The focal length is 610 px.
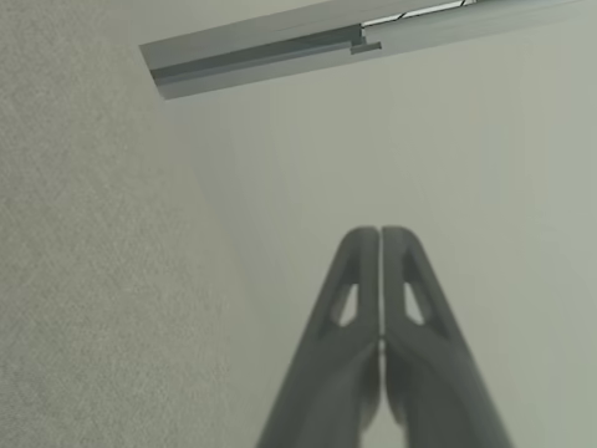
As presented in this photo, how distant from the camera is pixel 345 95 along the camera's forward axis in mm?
712

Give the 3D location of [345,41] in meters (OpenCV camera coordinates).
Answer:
(0.053, -0.204, 0.679)

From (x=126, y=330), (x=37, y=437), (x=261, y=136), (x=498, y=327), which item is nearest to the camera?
(x=37, y=437)

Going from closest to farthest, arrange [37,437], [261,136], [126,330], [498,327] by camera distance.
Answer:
[37,437]
[126,330]
[261,136]
[498,327]

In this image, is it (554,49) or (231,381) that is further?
(554,49)

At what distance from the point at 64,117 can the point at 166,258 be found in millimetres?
102

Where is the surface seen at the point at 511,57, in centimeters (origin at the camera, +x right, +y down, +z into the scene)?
(24.6, -19.3, 67.5)

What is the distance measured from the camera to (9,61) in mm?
256

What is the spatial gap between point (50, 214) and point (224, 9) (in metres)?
0.459

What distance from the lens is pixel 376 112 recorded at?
72.2 cm

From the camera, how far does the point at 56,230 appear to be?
0.859 ft

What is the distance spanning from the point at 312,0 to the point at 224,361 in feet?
1.339

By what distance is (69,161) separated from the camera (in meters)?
0.282

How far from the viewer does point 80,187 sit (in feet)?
0.942

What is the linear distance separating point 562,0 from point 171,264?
529 mm

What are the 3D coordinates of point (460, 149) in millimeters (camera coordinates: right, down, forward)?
(202, -92, 741)

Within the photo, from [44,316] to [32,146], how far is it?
68mm

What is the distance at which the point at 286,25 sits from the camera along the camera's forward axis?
2.195 feet

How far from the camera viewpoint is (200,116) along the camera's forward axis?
73.8 cm

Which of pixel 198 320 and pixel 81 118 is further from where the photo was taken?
pixel 198 320

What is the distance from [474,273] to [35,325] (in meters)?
0.688

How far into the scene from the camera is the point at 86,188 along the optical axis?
29.1 cm

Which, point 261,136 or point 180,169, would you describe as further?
point 261,136
